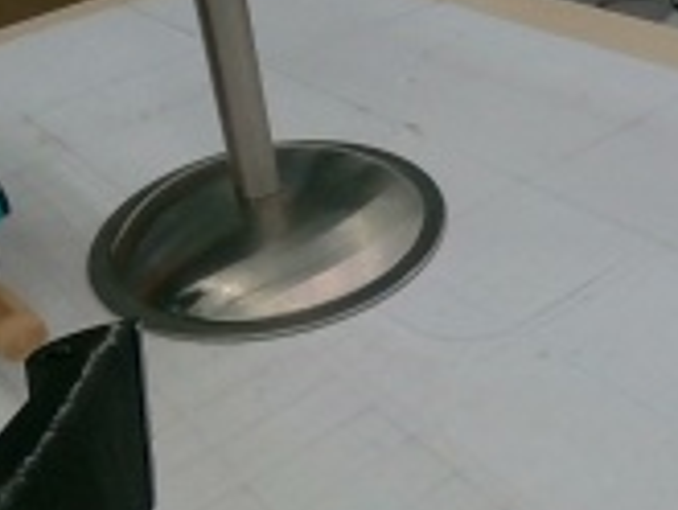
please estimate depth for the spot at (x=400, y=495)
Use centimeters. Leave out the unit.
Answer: 24.6
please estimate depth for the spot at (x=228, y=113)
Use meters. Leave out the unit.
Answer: 0.341
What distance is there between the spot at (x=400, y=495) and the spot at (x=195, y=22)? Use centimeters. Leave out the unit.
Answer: 43.9
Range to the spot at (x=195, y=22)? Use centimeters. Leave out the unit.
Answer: 60.9
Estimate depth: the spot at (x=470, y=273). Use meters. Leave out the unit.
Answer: 0.331
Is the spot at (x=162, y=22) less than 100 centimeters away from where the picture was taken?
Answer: Yes
